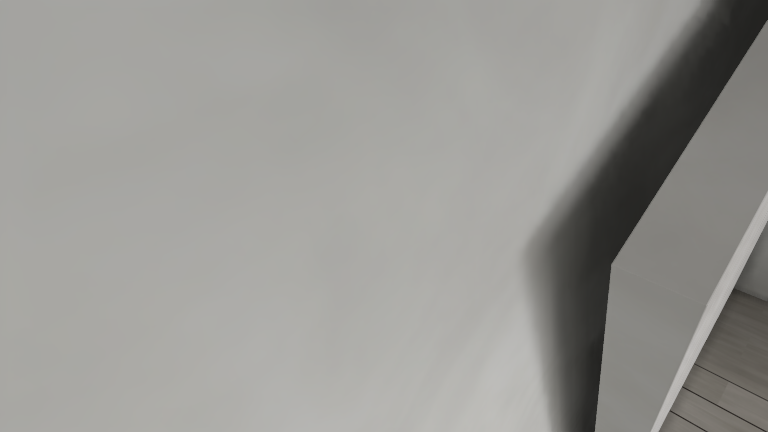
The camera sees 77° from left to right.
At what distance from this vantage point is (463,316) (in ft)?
1.815

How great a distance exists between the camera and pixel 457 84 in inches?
14.64

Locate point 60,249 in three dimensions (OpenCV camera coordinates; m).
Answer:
(-0.139, 0.014, 0.206)

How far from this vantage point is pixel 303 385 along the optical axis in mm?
374

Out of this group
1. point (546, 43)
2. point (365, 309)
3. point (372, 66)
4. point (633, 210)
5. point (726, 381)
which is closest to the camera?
point (372, 66)

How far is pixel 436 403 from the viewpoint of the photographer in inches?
23.42

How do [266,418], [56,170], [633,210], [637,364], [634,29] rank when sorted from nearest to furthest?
[56,170], [266,418], [634,29], [637,364], [633,210]

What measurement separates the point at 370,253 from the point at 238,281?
0.381 feet

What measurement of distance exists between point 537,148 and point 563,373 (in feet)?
2.517

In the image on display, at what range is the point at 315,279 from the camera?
0.336 m

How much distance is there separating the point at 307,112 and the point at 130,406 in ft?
0.622

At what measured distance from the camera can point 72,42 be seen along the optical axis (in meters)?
0.181

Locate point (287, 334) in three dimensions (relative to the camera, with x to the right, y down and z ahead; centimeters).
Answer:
(-6.8, 8.3, 33.7)

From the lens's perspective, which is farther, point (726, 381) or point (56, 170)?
point (726, 381)

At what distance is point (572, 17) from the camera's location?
47.0 cm

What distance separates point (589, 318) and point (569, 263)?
0.366 meters

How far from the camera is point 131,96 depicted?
20.3 cm

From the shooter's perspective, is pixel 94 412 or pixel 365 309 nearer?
pixel 94 412

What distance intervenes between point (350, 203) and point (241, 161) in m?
0.096

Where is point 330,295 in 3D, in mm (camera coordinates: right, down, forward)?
(-40, 59, 356)

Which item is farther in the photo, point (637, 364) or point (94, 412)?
point (637, 364)

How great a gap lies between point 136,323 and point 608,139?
0.660m

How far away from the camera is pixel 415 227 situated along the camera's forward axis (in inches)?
15.97
